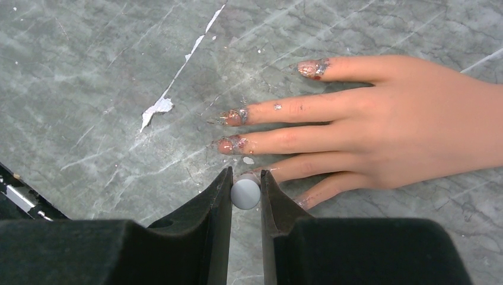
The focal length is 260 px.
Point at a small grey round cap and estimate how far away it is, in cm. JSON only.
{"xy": [245, 190], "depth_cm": 12.9}
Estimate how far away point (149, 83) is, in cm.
20.3
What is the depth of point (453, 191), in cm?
18.0
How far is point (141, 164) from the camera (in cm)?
20.8
